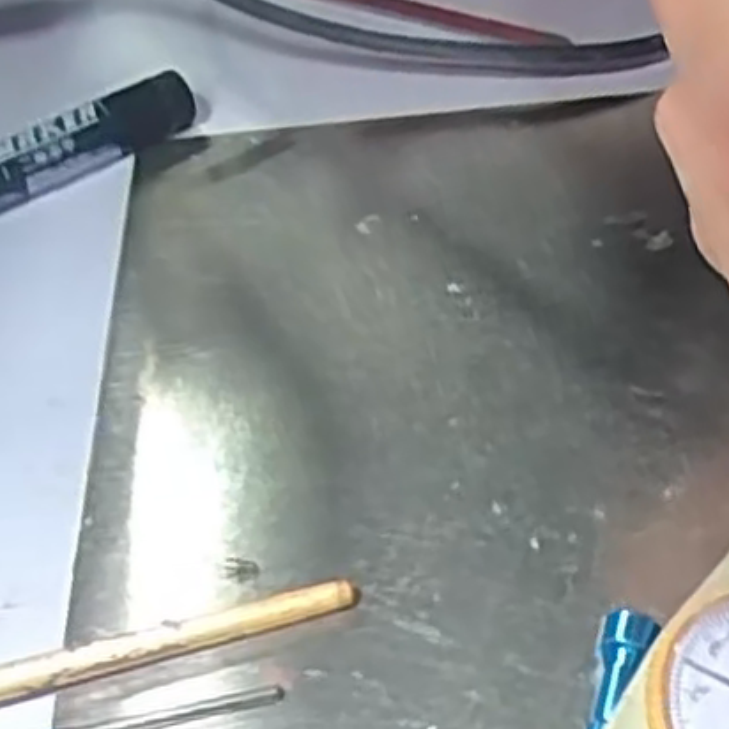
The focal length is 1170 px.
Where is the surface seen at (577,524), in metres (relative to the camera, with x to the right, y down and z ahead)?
(0.037, 0.028, 0.204)

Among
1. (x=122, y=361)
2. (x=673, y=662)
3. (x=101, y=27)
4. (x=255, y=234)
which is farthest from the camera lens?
(x=101, y=27)

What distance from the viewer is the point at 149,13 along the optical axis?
0.355 metres

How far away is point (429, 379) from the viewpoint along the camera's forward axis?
237mm

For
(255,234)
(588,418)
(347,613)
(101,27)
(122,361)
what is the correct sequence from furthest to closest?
(101,27) > (255,234) > (122,361) > (588,418) > (347,613)

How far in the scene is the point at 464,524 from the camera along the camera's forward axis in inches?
8.21

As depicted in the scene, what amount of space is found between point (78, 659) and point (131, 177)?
0.453 feet

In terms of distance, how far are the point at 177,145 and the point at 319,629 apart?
0.491 feet

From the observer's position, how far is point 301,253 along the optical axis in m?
0.267

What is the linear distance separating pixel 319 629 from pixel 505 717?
0.034 metres

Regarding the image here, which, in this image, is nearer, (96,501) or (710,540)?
(710,540)

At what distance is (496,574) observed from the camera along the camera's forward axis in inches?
7.88

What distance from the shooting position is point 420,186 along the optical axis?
282 mm

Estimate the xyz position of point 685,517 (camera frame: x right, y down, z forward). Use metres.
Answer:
(0.057, 0.027, 0.203)

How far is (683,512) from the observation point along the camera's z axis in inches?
8.02

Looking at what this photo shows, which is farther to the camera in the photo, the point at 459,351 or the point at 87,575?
the point at 459,351

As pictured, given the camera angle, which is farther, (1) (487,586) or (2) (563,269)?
(2) (563,269)

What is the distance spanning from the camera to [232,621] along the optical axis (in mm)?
196

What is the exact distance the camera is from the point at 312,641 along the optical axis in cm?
19.5

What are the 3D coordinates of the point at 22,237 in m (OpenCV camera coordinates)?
(-0.080, -0.030, 0.286)

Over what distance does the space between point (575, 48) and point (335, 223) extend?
0.279 ft

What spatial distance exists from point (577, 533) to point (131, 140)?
0.521 feet

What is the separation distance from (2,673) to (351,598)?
0.055 m
